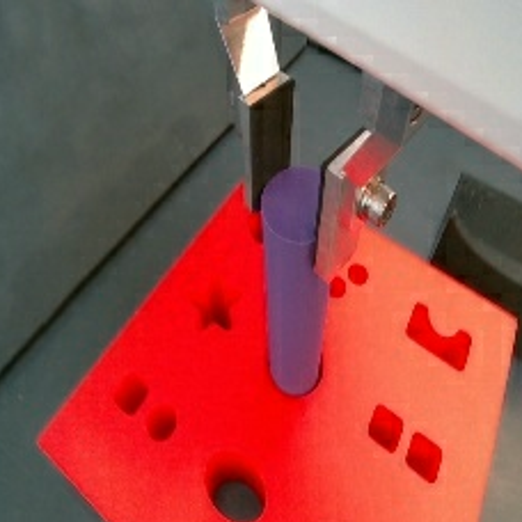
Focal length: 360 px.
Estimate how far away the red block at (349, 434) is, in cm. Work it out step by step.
True size ≈ 24.0 cm
Endpoints: (103, 352), (487, 481)
Size in the image = √((487 − 103)² + (481 − 352)²) = 405 px
Depth = focal length × true size / size in the image = 360 × 24.0 / 405 = 21.3 cm
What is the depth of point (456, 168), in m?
0.403
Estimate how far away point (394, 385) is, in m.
0.228
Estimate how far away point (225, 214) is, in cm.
28.9
